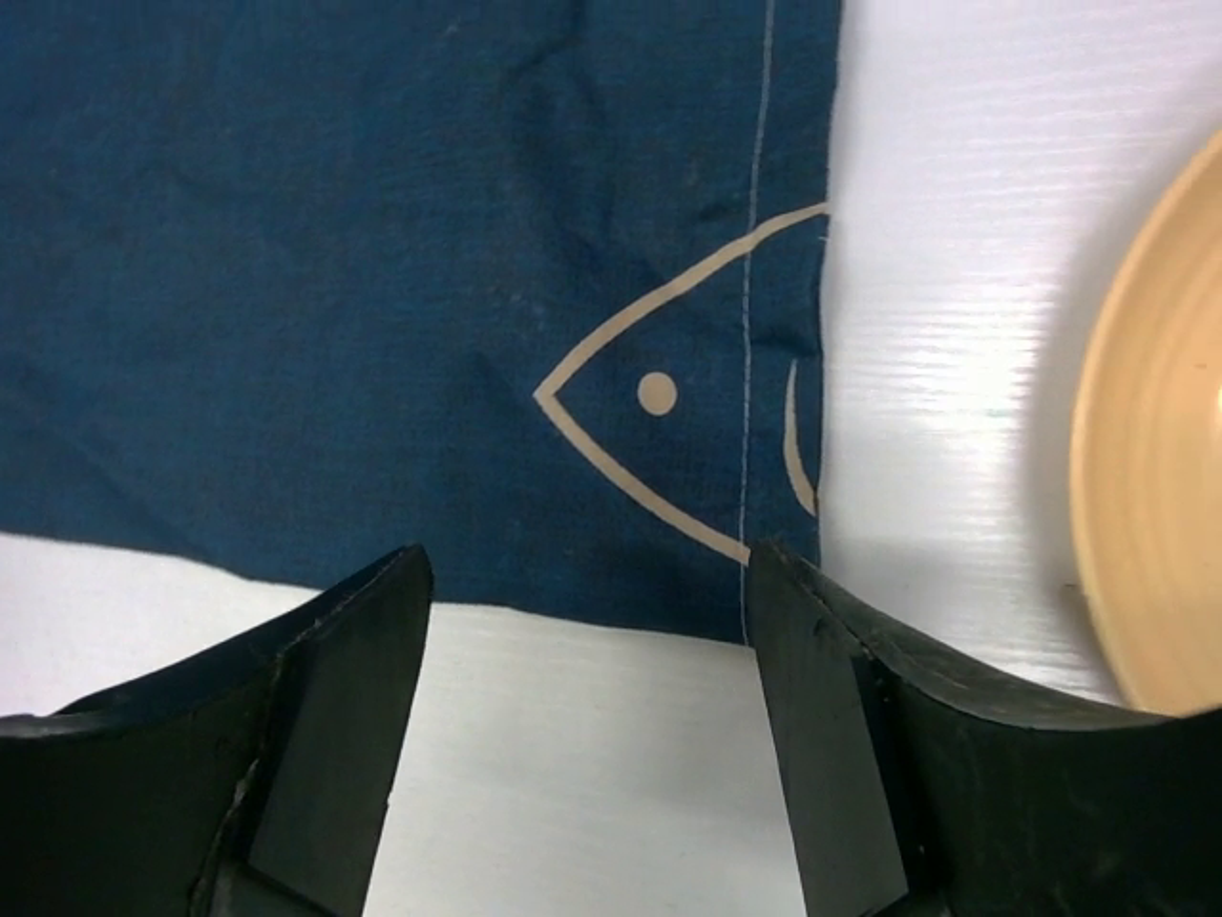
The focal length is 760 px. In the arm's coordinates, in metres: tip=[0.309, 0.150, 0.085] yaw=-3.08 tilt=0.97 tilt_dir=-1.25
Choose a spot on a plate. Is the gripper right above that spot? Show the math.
Plate: at (1148, 415)
Where the gripper would land: (669, 544)
Offset right in the picture: about 0.110 m
Offset up in the picture: about 0.029 m
Picture right, in the arm's axes = (cos(yaw), sin(yaw)) = (cos(-3.08), sin(-3.08)) = (-0.998, -0.062)
Picture up, in the arm's axes = (-sin(yaw), cos(yaw)) = (0.062, -0.998)
Move = offset right * picture right + offset up * picture up = 0.110 * (-0.998, -0.062) + 0.029 * (0.062, -0.998) = (-0.108, -0.036) m
Goal = tip + move = (0.309, 0.150) + (-0.108, -0.036) = (0.201, 0.114) m
Distance to move = sqrt((-0.108)^2 + (-0.036)^2) = 0.114 m
Lined up (within 0.02 m)? 0.114 >= 0.02, so no
